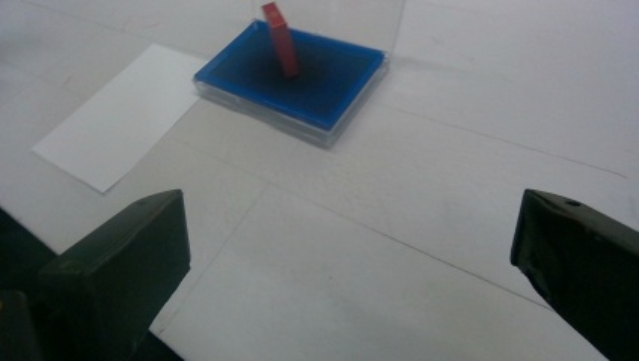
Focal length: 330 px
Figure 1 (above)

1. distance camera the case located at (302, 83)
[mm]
244
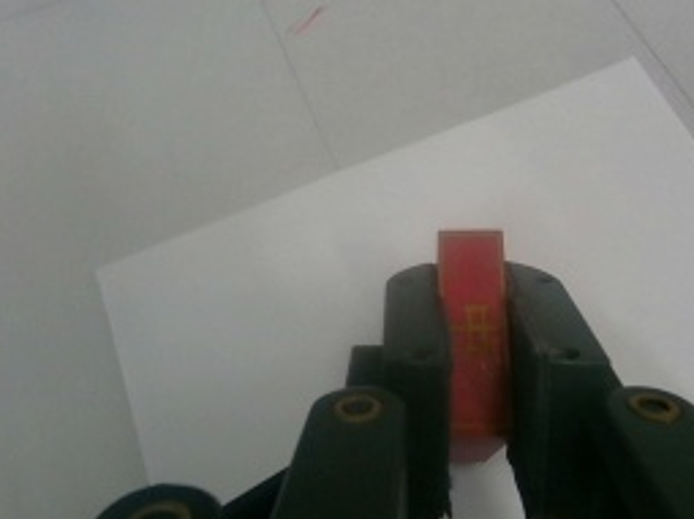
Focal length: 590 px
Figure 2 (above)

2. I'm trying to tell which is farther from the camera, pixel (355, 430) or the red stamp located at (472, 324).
red stamp located at (472, 324)
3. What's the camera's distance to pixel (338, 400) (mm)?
73
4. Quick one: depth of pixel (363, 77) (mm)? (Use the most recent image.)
163
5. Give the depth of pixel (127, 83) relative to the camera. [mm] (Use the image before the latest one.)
305
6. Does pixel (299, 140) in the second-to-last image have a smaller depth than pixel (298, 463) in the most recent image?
Nope.
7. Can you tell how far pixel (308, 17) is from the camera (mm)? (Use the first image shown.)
318
